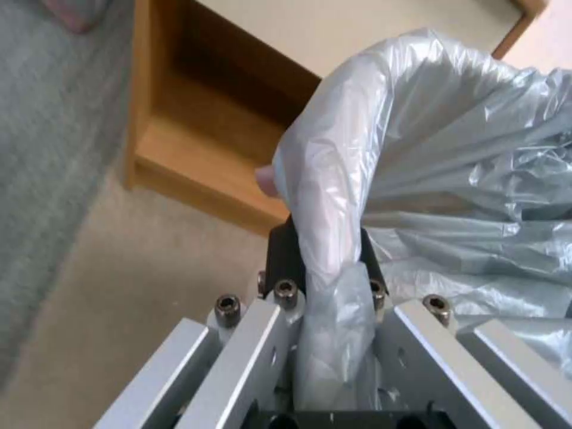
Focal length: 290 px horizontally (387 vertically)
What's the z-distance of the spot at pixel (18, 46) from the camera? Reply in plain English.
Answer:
In this image, the depth of the spot at pixel (18, 46) is roughly 19.8 inches.
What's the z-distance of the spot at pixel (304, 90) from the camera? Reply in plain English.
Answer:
In this image, the depth of the spot at pixel (304, 90) is roughly 27.6 inches.
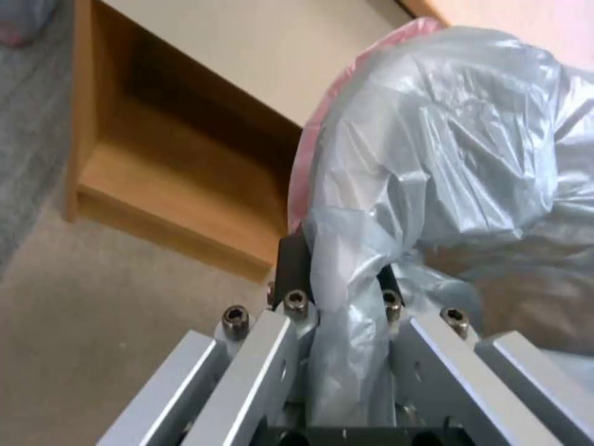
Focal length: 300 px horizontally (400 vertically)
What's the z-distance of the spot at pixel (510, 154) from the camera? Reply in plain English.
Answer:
In this image, the depth of the spot at pixel (510, 154) is roughly 4.5 inches.
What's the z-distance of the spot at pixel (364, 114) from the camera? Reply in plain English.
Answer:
In this image, the depth of the spot at pixel (364, 114) is roughly 4.4 inches.
